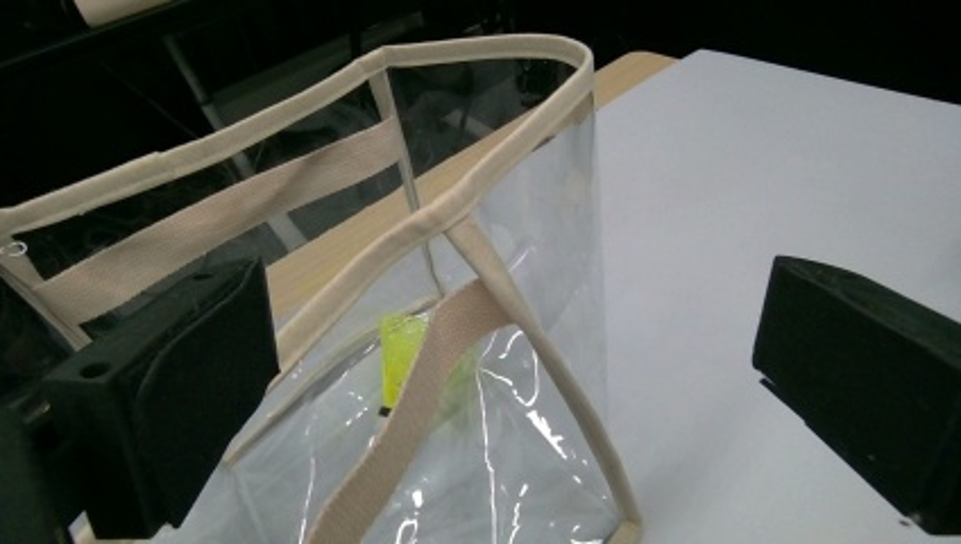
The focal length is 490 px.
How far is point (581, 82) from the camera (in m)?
0.20
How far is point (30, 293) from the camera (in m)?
0.21
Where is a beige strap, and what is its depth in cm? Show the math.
Location: (105, 279)
Edges: (50, 309), (397, 131)
Size in pixels = sqrt((397 - 50)^2 + (309 - 131)^2) = 390 px
True size: about 18.2 cm
Depth = focal length * true size / size in pixels = 490 * 18.2 / 390 = 22.9 cm
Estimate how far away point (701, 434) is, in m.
0.29
